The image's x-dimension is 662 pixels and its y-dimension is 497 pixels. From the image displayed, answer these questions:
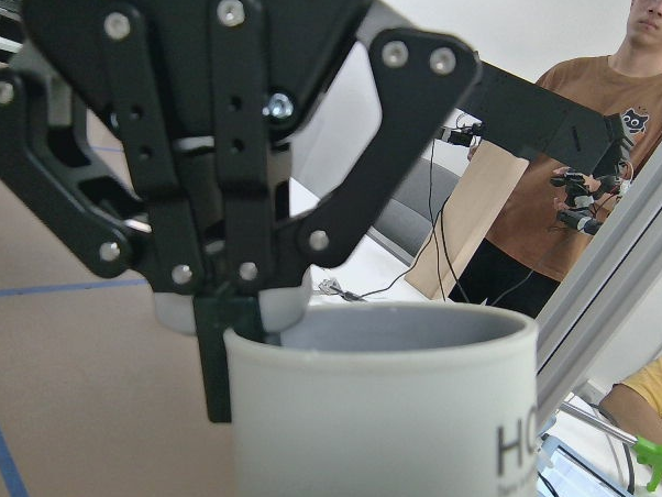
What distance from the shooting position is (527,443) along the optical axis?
14.2 centimetres

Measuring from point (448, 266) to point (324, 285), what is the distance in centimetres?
37.3

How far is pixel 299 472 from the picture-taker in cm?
13.4

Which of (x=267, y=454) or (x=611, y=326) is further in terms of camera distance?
(x=611, y=326)

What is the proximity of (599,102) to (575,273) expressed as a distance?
123.0cm

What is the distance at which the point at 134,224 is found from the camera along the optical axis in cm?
16.2

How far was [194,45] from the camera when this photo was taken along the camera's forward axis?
0.432 feet

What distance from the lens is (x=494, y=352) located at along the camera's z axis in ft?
0.431

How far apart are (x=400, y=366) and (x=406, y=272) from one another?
1.132 m

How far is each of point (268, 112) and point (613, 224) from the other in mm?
410

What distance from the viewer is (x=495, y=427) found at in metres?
0.132

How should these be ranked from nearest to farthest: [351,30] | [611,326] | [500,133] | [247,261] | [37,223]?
1. [351,30]
2. [247,261]
3. [611,326]
4. [37,223]
5. [500,133]

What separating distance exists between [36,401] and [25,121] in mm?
354

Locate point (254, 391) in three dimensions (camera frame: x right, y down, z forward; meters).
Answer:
(-0.021, 0.040, 0.141)

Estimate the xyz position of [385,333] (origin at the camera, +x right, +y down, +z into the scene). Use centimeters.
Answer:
(2.1, 3.3, 19.8)

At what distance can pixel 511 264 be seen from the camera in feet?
5.095

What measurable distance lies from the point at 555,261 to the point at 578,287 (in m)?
1.110

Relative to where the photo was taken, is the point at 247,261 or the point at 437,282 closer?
the point at 247,261

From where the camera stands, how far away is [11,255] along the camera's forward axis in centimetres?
56.3

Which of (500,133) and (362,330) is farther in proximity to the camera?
(500,133)

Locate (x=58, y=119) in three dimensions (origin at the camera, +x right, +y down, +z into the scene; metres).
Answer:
(-0.082, -0.039, 0.154)

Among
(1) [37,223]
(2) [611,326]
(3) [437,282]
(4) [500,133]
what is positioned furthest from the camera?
(3) [437,282]

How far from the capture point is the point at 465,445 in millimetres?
129
